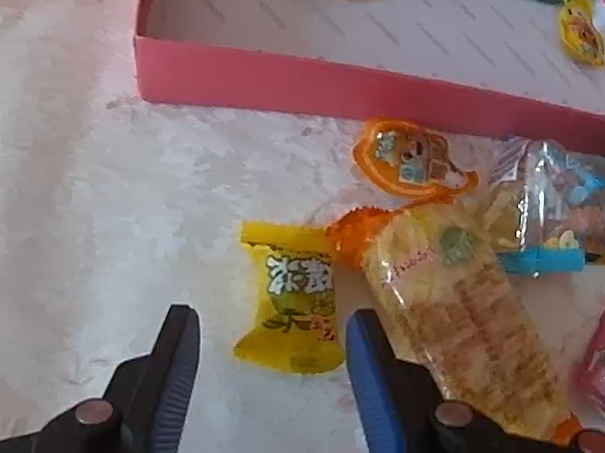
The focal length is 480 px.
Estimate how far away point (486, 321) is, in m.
0.129
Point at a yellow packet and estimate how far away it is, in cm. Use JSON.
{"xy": [293, 305], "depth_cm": 13.0}
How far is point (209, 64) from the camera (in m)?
0.157
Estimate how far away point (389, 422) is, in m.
0.077
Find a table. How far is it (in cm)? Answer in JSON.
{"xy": [36, 210], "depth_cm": 14.9}
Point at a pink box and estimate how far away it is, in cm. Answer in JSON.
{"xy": [368, 88], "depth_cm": 16.6}
